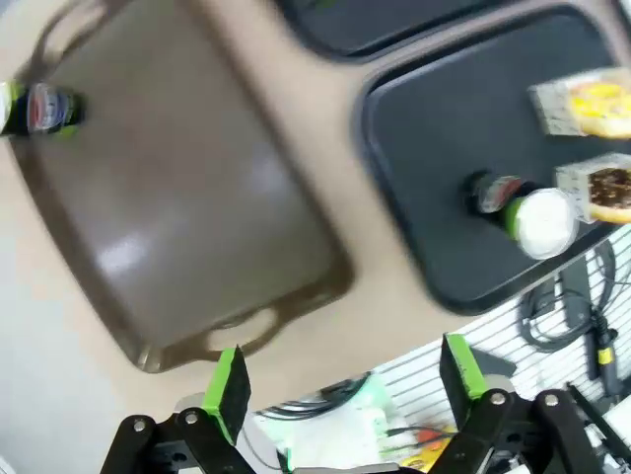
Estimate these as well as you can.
For this image, determine the depth of the surface at column 317, row 344. A rough figure will do.
Approx. 15 inches

Can you tell how far the surface at column 66, row 409 is from the camera? A rough figure will do.
Approx. 17 inches

Is it the surface at column 372, row 376 or the surface at column 458, row 119 that's farther from the camera?
The surface at column 372, row 376

Less than 10 inches from the camera: is that where the surface at column 381, row 430 is?
No

Range to the surface at column 278, row 162? A rough figure will do.
Approx. 13 inches

